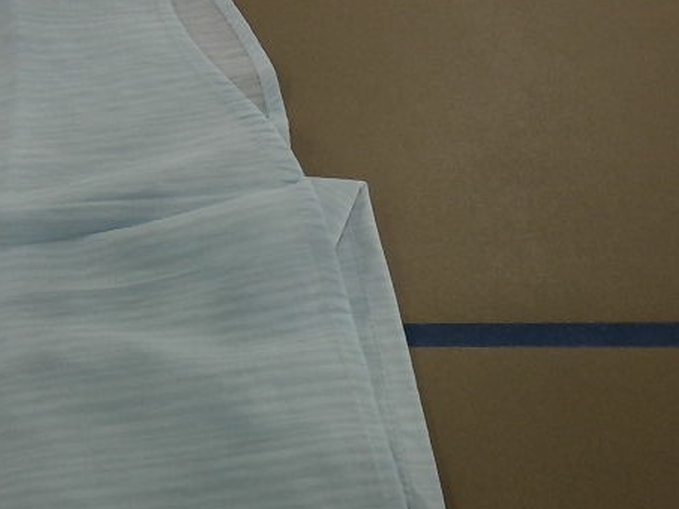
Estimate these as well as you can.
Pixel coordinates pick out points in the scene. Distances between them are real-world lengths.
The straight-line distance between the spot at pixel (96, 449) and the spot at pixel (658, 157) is 26.3 centimeters.
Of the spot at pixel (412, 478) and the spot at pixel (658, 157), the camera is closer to the spot at pixel (412, 478).
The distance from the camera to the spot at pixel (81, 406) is 25.8 centimeters.
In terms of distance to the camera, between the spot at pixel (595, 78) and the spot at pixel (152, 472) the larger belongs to the spot at pixel (595, 78).
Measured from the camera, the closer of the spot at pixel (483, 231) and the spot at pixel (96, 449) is the spot at pixel (96, 449).
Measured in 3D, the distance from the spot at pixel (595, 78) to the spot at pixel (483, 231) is 9.8 centimeters.
